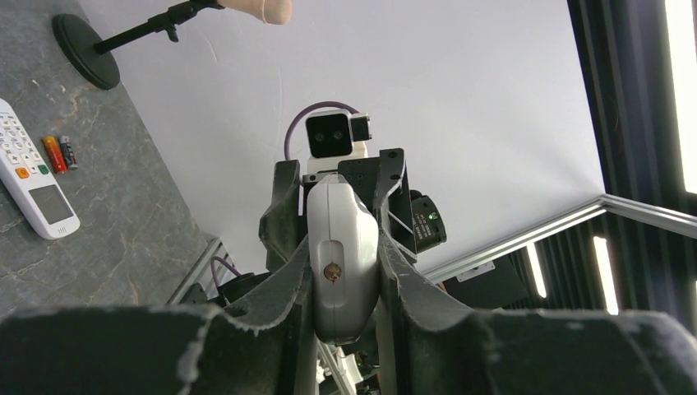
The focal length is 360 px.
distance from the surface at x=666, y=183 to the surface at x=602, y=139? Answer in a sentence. It comes to 0.463 m.
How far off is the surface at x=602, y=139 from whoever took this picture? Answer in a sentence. The camera is 2.325 m from the surface at x=602, y=139.
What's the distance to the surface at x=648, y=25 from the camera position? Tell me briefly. Maybe 1.776 m.
